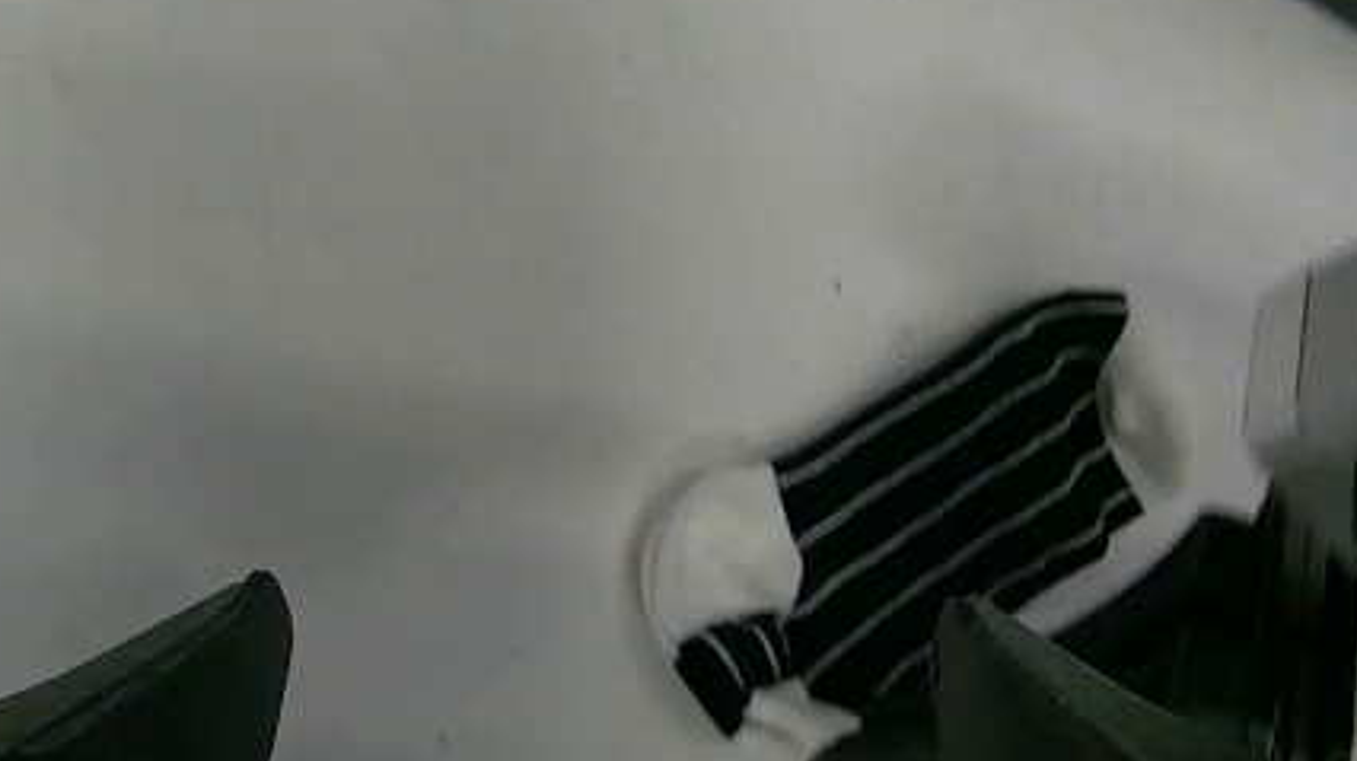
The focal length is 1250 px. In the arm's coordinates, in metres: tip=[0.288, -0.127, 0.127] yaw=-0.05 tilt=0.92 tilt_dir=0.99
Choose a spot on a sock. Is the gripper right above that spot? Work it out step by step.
Sock: at (801, 571)
Where the gripper would land: (306, 492)
Offset right in the picture ≈ 0.120 m
Offset up in the picture ≈ -0.027 m
Picture right, in the arm's axes = (cos(yaw), sin(yaw)) = (cos(-0.05), sin(-0.05)) = (0.999, -0.050)
Picture up, in the arm's axes = (-sin(yaw), cos(yaw)) = (0.050, 0.999)
Move = offset right × picture right + offset up × picture up = 0.120 × (0.999, -0.050) + (-0.027) × (0.050, 0.999) = (0.119, -0.033) m
Goal = tip + move = (0.288, -0.127) + (0.119, -0.033) = (0.407, -0.160) m
Distance to move = √(0.119² + (-0.033)²) = 0.123 m
Lined up (within 0.02 m)? 0.123 ≥ 0.02, so no
